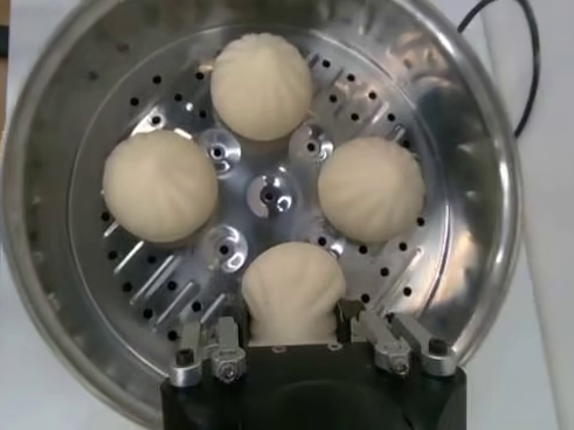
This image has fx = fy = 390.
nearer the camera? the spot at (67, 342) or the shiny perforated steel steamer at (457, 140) The spot at (67, 342).
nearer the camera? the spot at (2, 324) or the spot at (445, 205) The spot at (445, 205).
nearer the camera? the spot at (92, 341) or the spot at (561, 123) The spot at (92, 341).
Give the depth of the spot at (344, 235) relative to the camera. Approximately 28.4cm.
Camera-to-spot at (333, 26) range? Approximately 28.5cm.
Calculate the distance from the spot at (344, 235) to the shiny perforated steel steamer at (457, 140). Approximately 9.9cm.
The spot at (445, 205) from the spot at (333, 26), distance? Approximately 15.4cm.
